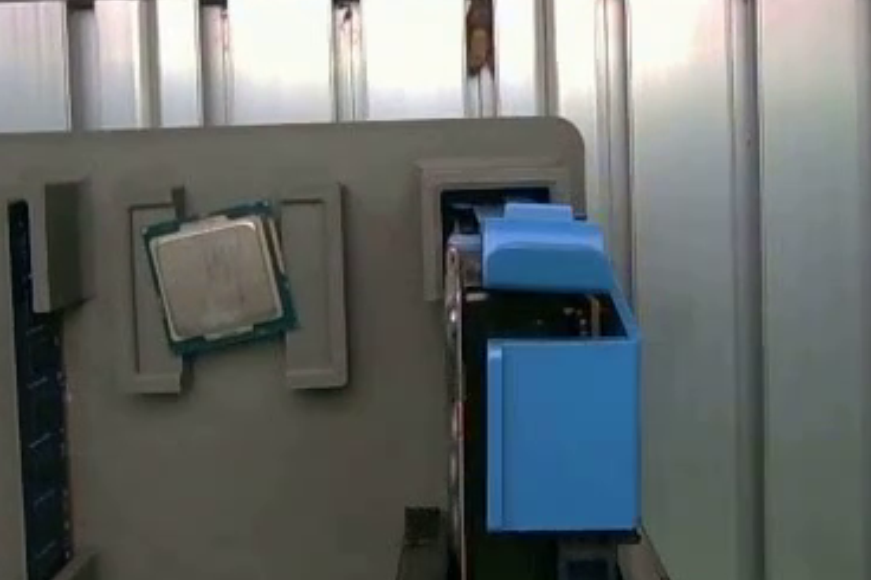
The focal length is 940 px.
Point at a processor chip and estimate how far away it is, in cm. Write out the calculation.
Location: (221, 275)
Edge pixels: (206, 216), (234, 341)
Size in pixels = √((234 - 206)² + (341 - 216)²) = 128 px
True size ≈ 3.6 cm
Distance = focal length · true size / size in pixels = 940 · 3.6 / 128 = 26.4 cm
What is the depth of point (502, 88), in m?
0.284
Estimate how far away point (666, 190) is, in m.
0.286
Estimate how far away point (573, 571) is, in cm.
13.0
